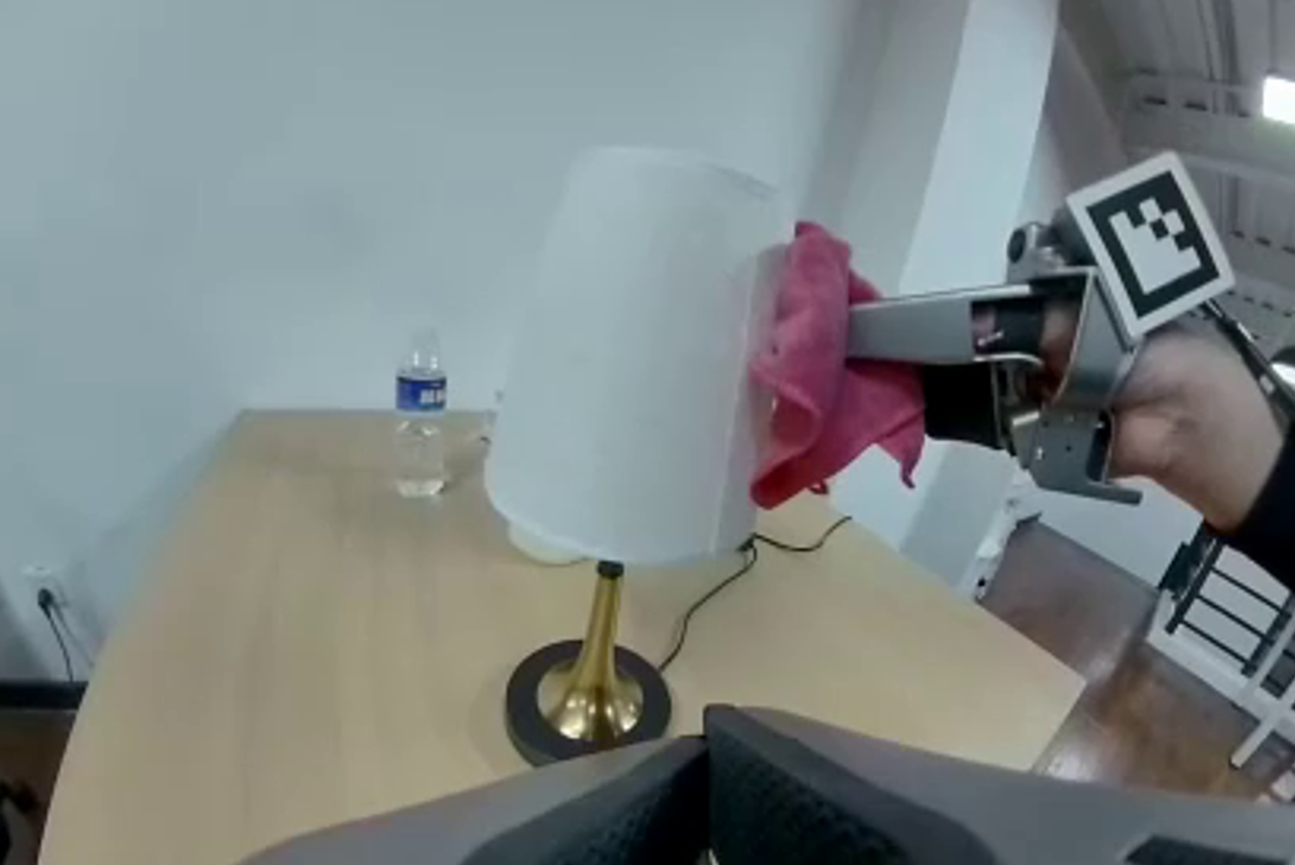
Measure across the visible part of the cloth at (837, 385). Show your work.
Actual size ≈ 11.6 cm
Opposite edges: (837, 239), (837, 473)
Apparent size = 473 - 239 = 234 px
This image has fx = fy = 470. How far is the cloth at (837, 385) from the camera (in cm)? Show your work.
Distance = focal length · actual size / apparent size = 470 · 11.6 / 234 = 23.3 cm
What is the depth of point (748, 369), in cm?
20.4
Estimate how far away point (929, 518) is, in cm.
173.2
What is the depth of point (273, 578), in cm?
37.6
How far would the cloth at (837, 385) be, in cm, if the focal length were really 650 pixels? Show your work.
Distance = focal length · actual size / apparent size = 650 · 11.6 / 234 = 32.2 cm
